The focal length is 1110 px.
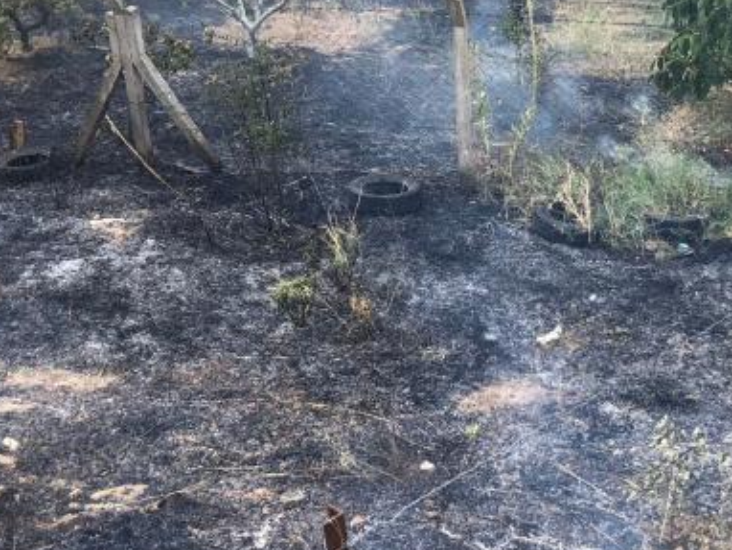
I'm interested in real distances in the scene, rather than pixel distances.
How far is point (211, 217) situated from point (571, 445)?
4.59 metres

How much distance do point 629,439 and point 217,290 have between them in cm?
367

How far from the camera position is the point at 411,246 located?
9.53 metres

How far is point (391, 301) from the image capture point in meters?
8.65

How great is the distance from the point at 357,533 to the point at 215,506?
2.90ft

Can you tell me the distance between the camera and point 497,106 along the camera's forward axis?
12.4 metres

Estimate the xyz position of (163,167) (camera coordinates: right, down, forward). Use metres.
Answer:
(-1.92, -1.03, 11.08)

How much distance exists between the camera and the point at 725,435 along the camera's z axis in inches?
263

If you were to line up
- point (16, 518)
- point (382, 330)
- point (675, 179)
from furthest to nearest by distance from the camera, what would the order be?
1. point (675, 179)
2. point (382, 330)
3. point (16, 518)

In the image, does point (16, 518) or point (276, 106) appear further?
point (276, 106)

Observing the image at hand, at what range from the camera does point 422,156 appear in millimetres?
11361

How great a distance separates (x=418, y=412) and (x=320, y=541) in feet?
4.83

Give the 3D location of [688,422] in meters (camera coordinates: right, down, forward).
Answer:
(2.06, 0.94, 6.86)

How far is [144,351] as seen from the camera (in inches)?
320

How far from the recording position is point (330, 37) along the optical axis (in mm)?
15212

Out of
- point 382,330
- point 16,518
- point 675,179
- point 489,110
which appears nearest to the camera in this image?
point 16,518

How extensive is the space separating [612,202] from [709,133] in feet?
7.68

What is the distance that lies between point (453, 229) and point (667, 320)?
2.36 m

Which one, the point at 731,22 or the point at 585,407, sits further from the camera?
the point at 731,22

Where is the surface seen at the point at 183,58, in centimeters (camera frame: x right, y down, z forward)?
(-193, -232, 1234)

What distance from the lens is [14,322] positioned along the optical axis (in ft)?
28.2

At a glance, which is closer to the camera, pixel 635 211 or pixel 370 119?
pixel 635 211

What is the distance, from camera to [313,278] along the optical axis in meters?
8.89
